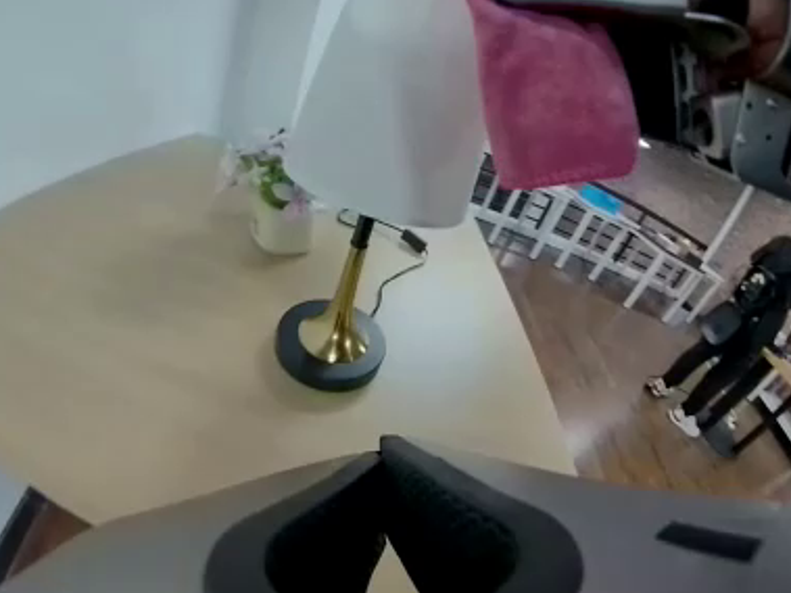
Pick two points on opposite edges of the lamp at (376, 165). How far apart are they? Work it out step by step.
Actual size ≈ 13.2 cm
Opposite edges: (288, 142), (470, 190)
Size in the image = √((470 − 288)² + (190 − 142)²) = 188 px
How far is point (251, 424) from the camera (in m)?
0.263
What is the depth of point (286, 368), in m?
0.320
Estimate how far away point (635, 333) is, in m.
2.425
